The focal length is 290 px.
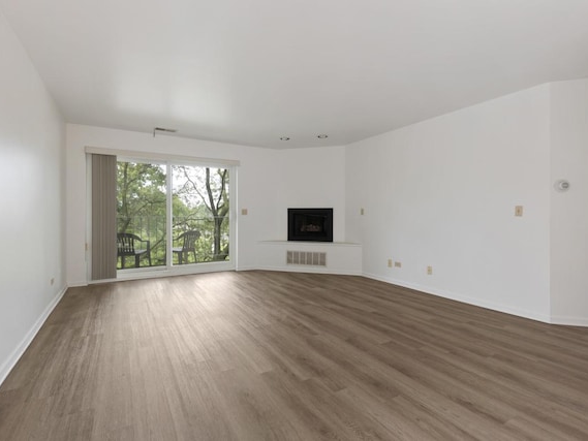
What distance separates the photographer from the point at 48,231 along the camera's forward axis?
330cm

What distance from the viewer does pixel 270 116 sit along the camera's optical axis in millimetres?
4211

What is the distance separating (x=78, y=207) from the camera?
4.57m

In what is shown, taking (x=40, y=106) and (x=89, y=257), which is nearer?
(x=40, y=106)

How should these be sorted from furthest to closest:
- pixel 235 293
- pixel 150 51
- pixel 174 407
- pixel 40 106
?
1. pixel 235 293
2. pixel 40 106
3. pixel 150 51
4. pixel 174 407

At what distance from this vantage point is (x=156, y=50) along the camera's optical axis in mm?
2484

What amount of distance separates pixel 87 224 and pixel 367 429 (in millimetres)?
5012

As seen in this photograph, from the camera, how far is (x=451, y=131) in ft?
13.6

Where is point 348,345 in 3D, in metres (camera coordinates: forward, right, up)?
(2.58, 0.48, -1.11)

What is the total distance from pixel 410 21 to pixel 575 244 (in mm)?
2974

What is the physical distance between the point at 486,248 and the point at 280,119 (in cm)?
332

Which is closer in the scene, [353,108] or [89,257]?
[353,108]

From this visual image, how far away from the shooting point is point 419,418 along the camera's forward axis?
167 centimetres

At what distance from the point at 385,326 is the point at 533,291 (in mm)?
1811

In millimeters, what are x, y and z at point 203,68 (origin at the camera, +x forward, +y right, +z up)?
(2809, -891, 1486)

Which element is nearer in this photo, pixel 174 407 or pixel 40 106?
pixel 174 407

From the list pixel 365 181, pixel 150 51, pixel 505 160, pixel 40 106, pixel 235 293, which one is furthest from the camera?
pixel 365 181

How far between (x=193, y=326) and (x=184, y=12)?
276 cm

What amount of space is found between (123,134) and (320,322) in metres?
4.47

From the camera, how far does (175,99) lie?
11.7 ft

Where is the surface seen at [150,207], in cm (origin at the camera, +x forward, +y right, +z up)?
(522, -263, 25)

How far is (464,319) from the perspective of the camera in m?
3.30

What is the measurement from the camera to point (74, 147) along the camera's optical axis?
4.56m
